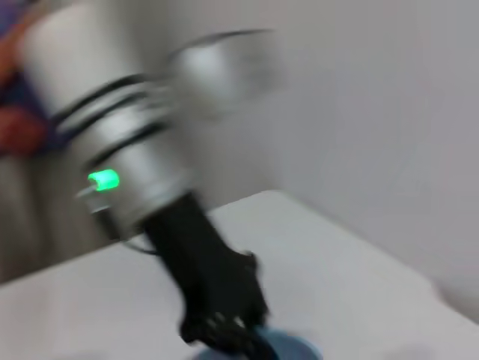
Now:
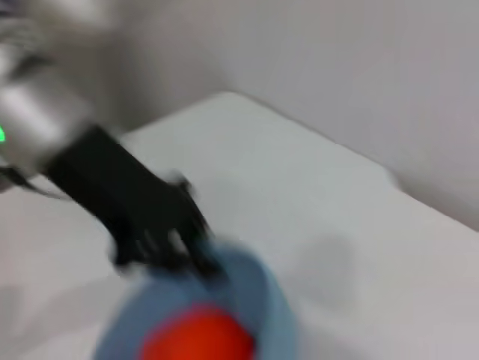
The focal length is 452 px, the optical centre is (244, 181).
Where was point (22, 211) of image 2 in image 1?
[58, 293]
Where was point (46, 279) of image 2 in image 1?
out of view
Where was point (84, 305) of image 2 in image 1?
out of view
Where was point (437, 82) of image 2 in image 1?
[466, 192]
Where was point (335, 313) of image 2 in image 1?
out of view
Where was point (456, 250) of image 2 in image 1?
out of view
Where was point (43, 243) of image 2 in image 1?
[72, 325]
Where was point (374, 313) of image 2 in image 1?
out of view
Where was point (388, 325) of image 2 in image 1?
out of view
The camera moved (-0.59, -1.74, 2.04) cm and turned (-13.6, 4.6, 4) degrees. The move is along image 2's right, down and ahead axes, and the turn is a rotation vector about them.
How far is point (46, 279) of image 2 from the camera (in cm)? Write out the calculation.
In image 1: out of view, so can't triangulate
Depth ~ 51.5 cm
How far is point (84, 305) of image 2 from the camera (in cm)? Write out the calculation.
In image 1: out of view, so can't triangulate
Depth ~ 47.4 cm
